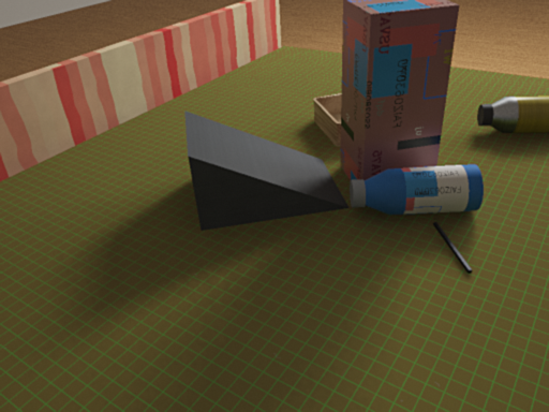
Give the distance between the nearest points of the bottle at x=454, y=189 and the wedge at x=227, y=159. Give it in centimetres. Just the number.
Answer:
1
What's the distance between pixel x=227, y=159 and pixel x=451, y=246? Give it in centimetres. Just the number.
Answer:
24
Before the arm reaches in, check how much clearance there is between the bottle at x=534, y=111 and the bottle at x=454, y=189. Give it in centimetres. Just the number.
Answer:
16
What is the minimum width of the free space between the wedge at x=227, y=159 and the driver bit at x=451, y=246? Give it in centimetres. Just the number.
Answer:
9
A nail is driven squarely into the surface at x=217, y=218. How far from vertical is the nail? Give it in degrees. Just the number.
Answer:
90
